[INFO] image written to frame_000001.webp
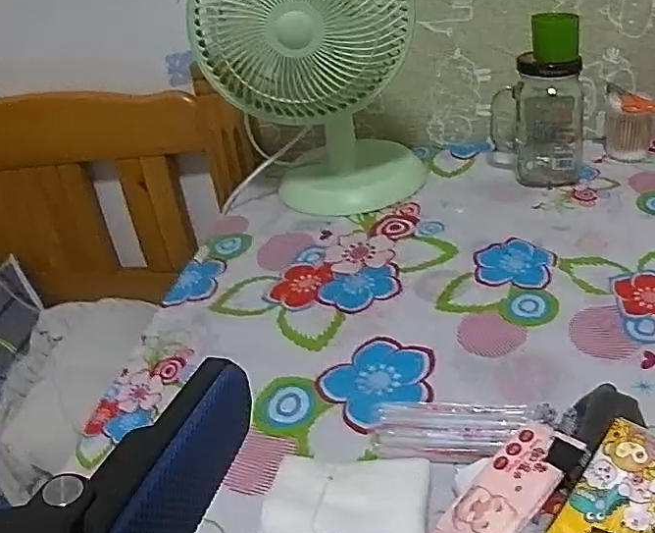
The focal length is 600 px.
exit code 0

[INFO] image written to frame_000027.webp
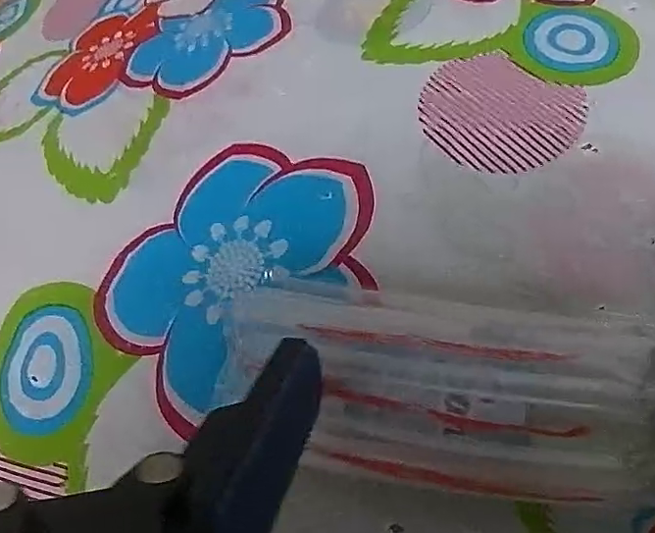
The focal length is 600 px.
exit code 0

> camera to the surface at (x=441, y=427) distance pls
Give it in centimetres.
About 11.0 cm.
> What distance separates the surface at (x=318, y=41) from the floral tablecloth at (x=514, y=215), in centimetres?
About 10.8 cm.
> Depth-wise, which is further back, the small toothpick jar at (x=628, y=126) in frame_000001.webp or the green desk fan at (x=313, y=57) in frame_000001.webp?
The small toothpick jar.
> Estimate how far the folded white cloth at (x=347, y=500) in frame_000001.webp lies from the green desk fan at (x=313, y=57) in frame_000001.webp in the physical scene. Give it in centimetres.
About 37.2 cm.
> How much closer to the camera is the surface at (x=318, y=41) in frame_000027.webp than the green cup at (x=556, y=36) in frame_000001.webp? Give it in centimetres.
33.0 cm.
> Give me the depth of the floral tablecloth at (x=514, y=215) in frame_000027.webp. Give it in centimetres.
About 15.5 cm.
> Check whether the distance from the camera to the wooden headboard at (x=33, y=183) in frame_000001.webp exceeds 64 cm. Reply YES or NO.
YES.
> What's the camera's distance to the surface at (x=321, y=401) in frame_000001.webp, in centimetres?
About 41.7 cm.
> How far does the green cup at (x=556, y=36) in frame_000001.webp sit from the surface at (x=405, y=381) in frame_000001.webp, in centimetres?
About 38.0 cm.
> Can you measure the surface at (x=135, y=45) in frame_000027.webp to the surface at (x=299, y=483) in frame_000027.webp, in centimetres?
About 19.7 cm.
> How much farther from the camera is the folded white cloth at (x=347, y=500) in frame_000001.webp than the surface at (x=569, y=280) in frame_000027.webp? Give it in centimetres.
17.1 cm.
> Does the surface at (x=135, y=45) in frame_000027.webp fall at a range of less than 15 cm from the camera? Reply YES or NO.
NO.
